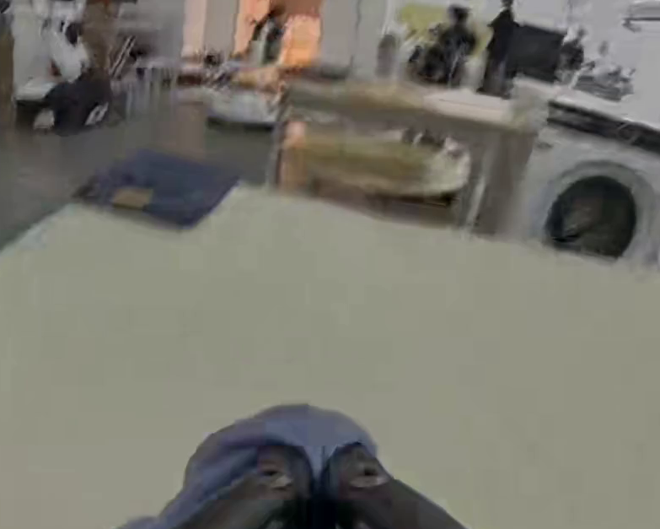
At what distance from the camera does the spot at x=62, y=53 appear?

292.4 cm, roughly.

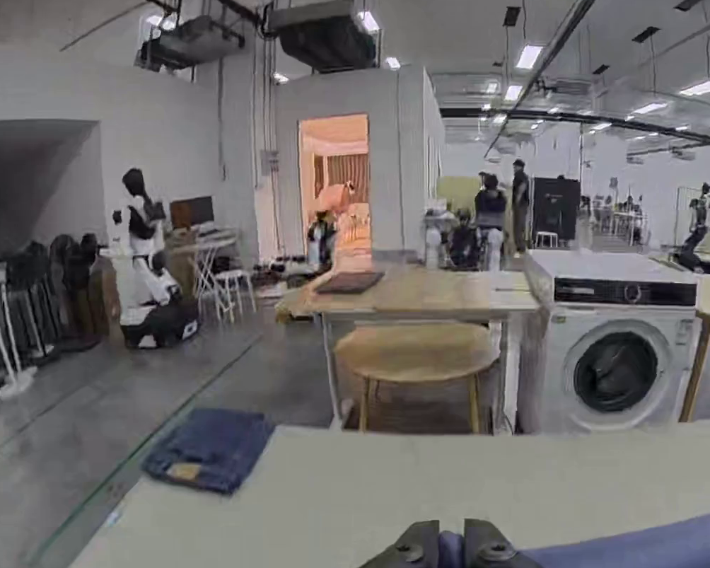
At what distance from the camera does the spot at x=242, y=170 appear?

574.6 cm, roughly.

